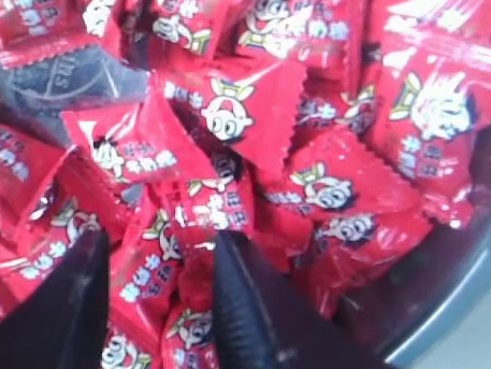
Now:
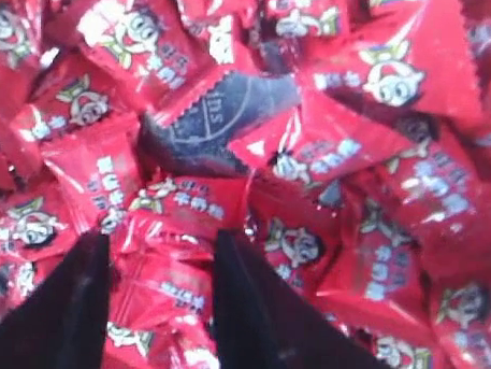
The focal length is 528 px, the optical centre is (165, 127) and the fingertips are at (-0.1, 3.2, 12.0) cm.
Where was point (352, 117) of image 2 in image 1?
[181, 133]
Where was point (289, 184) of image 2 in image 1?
[100, 171]
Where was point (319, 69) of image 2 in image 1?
[173, 79]
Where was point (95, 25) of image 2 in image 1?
out of view
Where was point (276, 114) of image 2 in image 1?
[118, 103]
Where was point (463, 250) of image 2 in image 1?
[216, 281]
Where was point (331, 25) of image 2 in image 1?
[200, 44]
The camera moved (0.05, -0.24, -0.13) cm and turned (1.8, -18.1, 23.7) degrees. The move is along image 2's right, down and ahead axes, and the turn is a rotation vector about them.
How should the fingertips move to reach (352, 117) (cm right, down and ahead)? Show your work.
In image 1: (181, 133)
Lens distortion: small
With the camera's turn undone = (181, 133) rotated by (-1.8, 18.1, -23.7) degrees = (355, 107)
Disparity in y = 107 - 117 = -10 px
Pixels from centre = 107 - 127 = -20 px
Depth = (focal length × move down - pixels from centre × move ahead) / disparity = (528 × (-0.24) - (-20) × (-0.13)) / (-10) = (-126.72 - 2.6) / (-10) = -129.32 / (-10) = 12.9 cm
Right of the camera = (x - centre x) × depth / focal length = (352 - 165) × 12.9 / 528 = 4.6 cm
Down from the camera = (y - centre y) × depth / focal length = (117 - 127) × 12.9 / 528 = -0.2 cm
Offset = (right, down, depth) - fingertips = (4.6, -0.2, 12.9) - (-0.1, 3.2, 12.0) = (4.7, -3.4, 0.9) cm
Would the fingertips close on that exact spot? no
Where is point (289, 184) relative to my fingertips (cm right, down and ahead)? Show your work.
In image 1: (100, 171)
Lens distortion: small
With the camera's turn undone = (100, 171) rotated by (-1.8, 18.1, -23.7) degrees = (291, 176)
Disparity in y = 176 - 184 = -8 px, too small to triangulate
Estimated depth ≈ 14.3 cm
Right of the camera = (x - centre x) × depth / focal length = (289 - 165) × 14.3 / 528 = 3.4 cm
Down from the camera = (y - centre y) × depth / focal length = (184 - 127) × 14.3 / 528 = 1.5 cm
Offset = (right, down, depth) - fingertips = (3.4, 1.5, 14.3) - (-0.1, 3.2, 12.0) = (3.5, -1.7, 2.3) cm
Would the fingertips close on that exact spot? no
